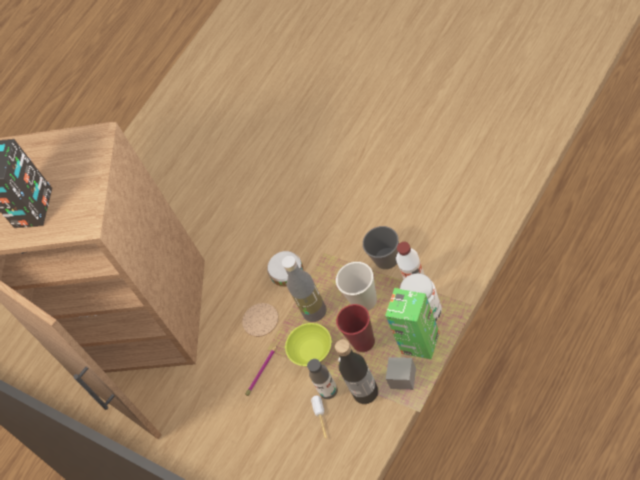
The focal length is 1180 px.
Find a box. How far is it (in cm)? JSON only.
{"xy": [21, 187], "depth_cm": 229.5}
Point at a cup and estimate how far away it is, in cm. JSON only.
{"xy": [357, 284], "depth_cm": 276.2}
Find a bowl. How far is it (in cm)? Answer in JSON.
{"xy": [308, 343], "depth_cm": 274.0}
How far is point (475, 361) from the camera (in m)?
3.594
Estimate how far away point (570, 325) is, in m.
3.579
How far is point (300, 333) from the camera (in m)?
2.741
